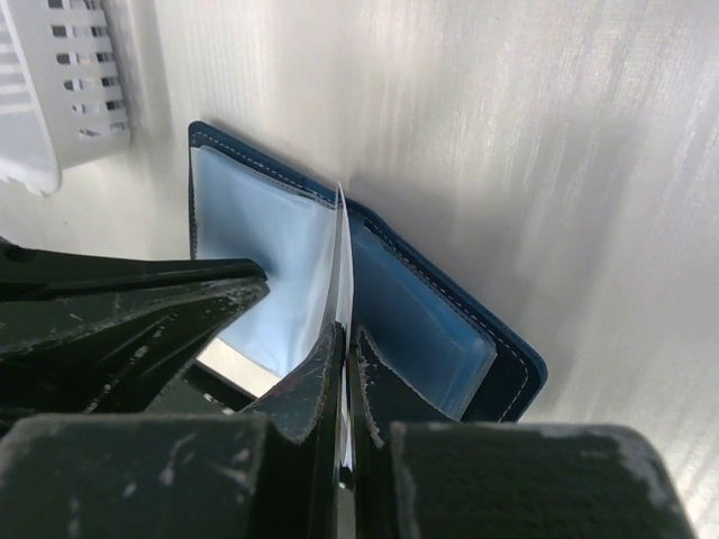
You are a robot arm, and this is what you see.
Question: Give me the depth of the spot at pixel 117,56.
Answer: About 19.2 centimetres from the camera.

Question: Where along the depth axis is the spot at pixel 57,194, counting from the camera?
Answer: Around 28.4 centimetres.

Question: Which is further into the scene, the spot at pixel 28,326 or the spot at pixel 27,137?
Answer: The spot at pixel 27,137 is farther.

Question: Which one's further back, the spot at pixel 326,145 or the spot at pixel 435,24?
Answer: The spot at pixel 326,145, it's more distant.

